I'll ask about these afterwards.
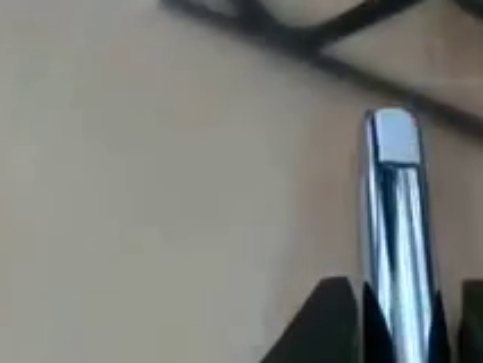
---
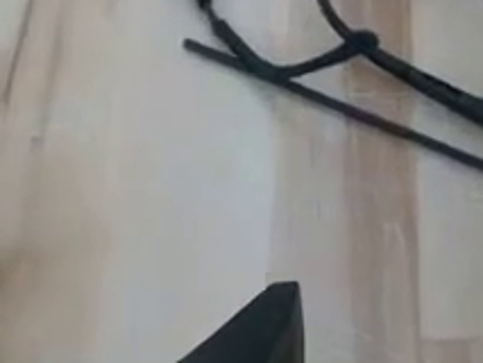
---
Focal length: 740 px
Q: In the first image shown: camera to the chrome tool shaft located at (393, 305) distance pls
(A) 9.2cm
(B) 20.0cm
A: (A)
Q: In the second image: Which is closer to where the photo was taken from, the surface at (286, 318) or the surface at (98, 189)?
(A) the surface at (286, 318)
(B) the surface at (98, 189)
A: (A)
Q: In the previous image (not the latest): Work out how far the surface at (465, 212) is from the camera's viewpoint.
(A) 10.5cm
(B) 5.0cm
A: (A)
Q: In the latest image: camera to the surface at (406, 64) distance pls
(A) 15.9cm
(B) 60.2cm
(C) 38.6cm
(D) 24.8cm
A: (D)
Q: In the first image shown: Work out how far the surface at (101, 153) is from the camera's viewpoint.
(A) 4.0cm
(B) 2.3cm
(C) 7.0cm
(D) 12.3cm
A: (D)
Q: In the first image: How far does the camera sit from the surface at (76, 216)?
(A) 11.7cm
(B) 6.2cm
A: (A)
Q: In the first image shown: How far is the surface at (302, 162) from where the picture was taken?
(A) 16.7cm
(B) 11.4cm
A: (B)
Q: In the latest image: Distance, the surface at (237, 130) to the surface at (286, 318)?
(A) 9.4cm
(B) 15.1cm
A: (B)
